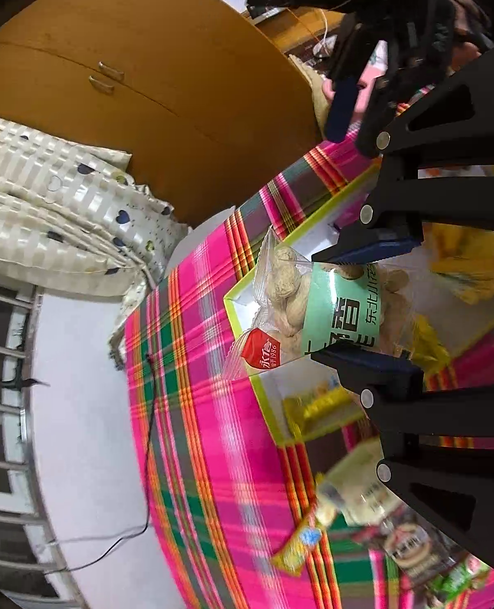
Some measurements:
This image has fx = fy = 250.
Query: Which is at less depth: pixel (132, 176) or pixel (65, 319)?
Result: pixel (65, 319)
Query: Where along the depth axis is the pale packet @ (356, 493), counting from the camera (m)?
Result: 0.131
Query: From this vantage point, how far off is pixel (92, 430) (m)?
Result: 0.486
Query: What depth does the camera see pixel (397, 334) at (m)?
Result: 0.105
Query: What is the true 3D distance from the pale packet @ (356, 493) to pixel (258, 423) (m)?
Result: 0.120
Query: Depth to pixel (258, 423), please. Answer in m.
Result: 0.230
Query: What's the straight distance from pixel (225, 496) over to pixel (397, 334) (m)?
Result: 0.262
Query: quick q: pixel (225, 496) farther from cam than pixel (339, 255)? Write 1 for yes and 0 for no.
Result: 1
